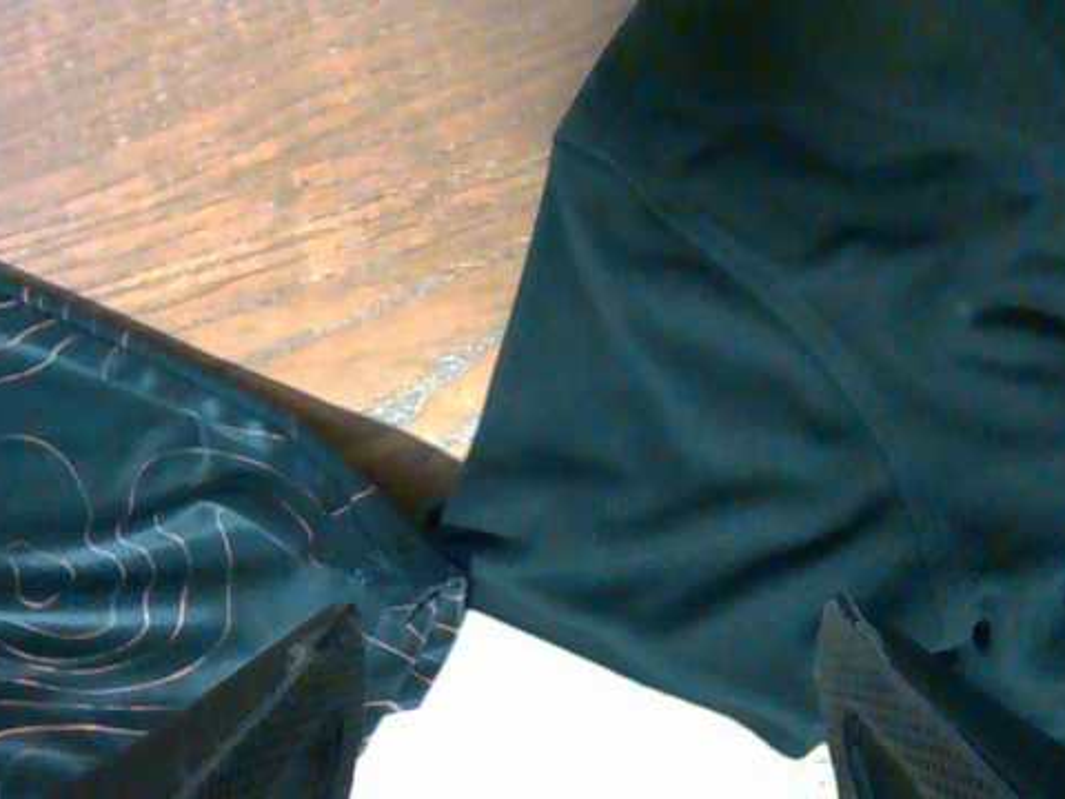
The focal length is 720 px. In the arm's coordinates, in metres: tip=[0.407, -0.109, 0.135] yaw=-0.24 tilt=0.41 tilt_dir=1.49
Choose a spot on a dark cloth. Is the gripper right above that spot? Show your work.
Dark cloth: at (132, 524)
Where the gripper would land: (617, 493)
Gap right in the picture ≈ -0.172 m
Gap up in the picture ≈ -0.015 m
Picture right, in the arm's axes = (cos(yaw), sin(yaw)) = (cos(-0.24), sin(-0.24)) = (0.971, -0.238)
Picture up, in the arm's axes = (-sin(yaw), cos(yaw)) = (0.238, 0.971)
Move = gap right × picture right + gap up × picture up = -0.172 × (0.971, -0.238) + (-0.015) × (0.238, 0.971) = (-0.171, 0.026) m
Goal = tip + move = (0.407, -0.109) + (-0.171, 0.026) = (0.236, -0.083) m
Distance to move = √((-0.171)² + 0.026²) = 0.173 m
Lined up (within 0.02 m)? 0.173 ≥ 0.02, so no
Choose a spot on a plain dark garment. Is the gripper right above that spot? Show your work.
Plain dark garment: at (866, 322)
Where the gripper would land: (617, 493)
Gap right in the picture ≈ 0.074 m
Gap up in the picture ≈ 0.054 m
Picture right, in the arm's axes = (cos(yaw), sin(yaw)) = (cos(-0.24), sin(-0.24)) = (0.971, -0.238)
Picture up, in the arm's axes = (-sin(yaw), cos(yaw)) = (0.238, 0.971)
Move = gap right × picture right + gap up × picture up = 0.074 × (0.971, -0.238) + 0.054 × (0.238, 0.971) = (0.085, 0.035) m
Goal = tip + move = (0.407, -0.109) + (0.085, 0.035) = (0.492, -0.074) m
Distance to move = √(0.085² + 0.035²) = 0.092 m
Lined up (within 0.02 m)? 0.092 ≥ 0.02, so no
